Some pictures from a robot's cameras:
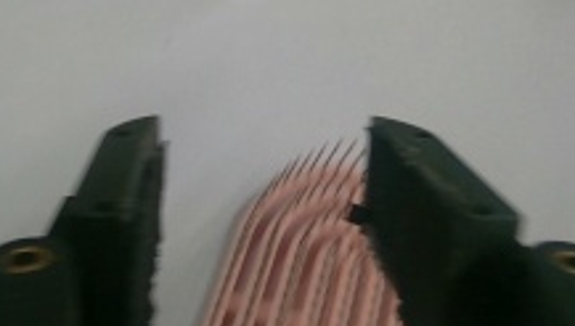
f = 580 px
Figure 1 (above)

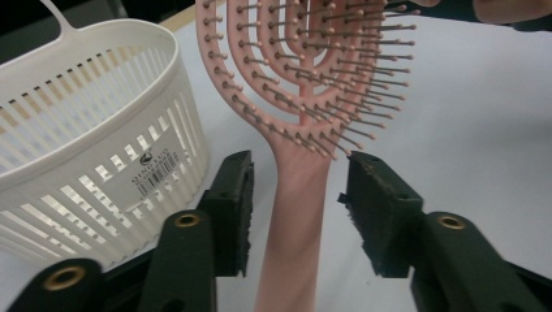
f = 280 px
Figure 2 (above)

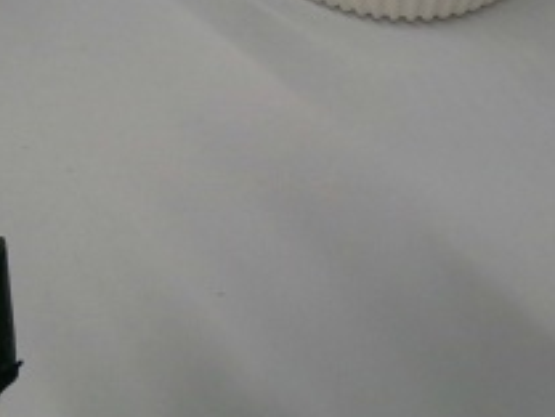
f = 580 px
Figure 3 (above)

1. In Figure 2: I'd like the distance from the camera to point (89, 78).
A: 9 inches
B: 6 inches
A
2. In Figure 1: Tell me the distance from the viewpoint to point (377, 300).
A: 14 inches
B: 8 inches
B
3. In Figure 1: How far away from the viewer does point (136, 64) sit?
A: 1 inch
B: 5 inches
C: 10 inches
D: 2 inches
C
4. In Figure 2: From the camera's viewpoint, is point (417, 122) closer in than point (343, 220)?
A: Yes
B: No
B
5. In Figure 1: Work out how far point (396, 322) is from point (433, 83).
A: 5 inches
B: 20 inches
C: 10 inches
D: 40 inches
A
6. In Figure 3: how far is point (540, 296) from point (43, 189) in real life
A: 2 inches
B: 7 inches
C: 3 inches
B
